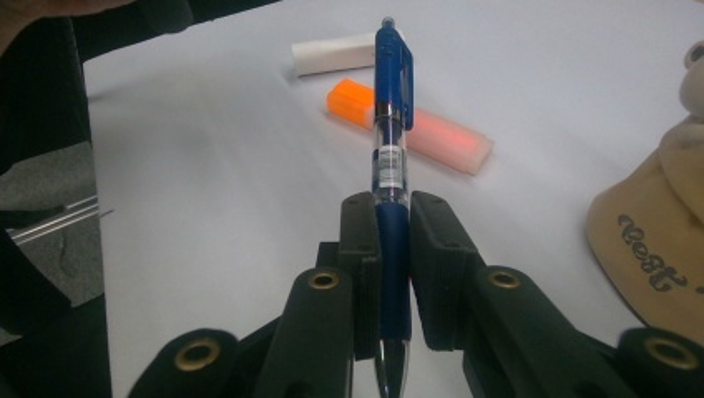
<question>Roughly how far is the white eraser at (336, 53) from the surface at (146, 302) in the actual scene?
A) 0.212 m B) 0.143 m</question>
<answer>A</answer>
<question>Find which of the white eraser at (336, 53) and the blue pen at (391, 125) lies farther from the camera.
A) the white eraser B) the blue pen</question>
<answer>A</answer>
<question>When you look at this photo, can you tell me which of the two, the surface at (146, 302) or the surface at (656, 133), is positioned farther away from the camera that took it?
A) the surface at (656, 133) B) the surface at (146, 302)</question>
<answer>A</answer>
